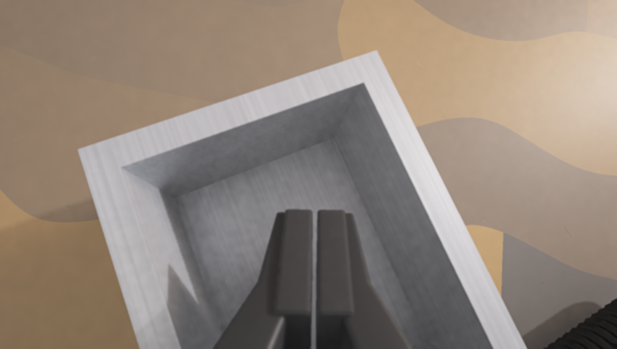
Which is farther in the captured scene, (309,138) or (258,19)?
(258,19)

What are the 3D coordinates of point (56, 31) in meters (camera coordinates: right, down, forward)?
(-0.106, -0.060, 0.142)

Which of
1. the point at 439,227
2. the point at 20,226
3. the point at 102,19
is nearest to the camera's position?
the point at 439,227

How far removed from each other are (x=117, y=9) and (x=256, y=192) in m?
0.102

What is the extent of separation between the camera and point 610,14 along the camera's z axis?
0.585 feet

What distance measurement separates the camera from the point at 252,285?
125mm

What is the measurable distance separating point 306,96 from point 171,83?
0.078 m

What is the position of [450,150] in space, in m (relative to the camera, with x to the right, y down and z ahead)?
(0.063, -0.011, 0.150)

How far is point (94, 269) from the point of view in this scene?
0.123 m

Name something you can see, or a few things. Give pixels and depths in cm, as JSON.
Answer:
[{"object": "bin", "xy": [267, 161], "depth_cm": 13.3}]

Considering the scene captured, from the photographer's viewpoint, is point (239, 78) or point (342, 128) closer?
point (342, 128)

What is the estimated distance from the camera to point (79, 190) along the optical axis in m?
0.129

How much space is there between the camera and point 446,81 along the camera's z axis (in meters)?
0.158

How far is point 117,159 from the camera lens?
8.3 cm

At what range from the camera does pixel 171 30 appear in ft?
0.486

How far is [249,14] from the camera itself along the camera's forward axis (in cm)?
15.4

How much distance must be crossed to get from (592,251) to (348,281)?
0.141 metres

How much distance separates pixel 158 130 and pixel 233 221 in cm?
5.4
